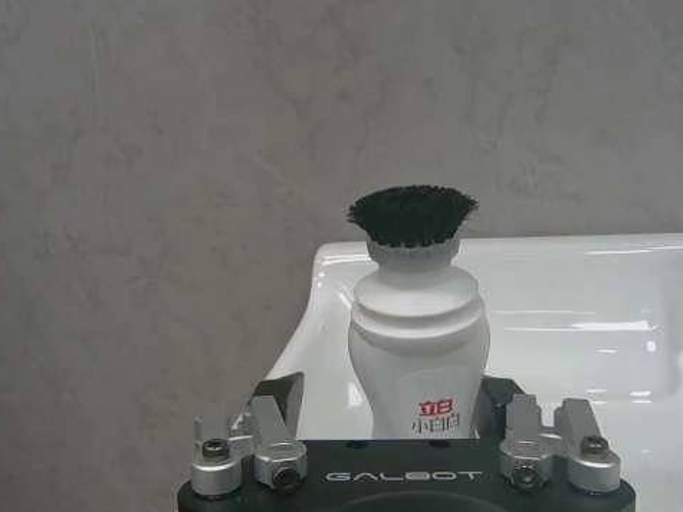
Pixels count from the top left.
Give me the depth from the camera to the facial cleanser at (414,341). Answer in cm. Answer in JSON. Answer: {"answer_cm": 14.9}
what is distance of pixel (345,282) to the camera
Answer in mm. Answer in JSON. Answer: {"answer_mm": 362}
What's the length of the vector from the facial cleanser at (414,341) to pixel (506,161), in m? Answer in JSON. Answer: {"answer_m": 0.233}
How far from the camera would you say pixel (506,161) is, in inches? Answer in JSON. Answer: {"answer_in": 13.8}
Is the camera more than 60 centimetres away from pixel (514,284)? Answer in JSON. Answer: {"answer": false}
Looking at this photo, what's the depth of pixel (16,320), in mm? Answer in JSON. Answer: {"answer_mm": 489}
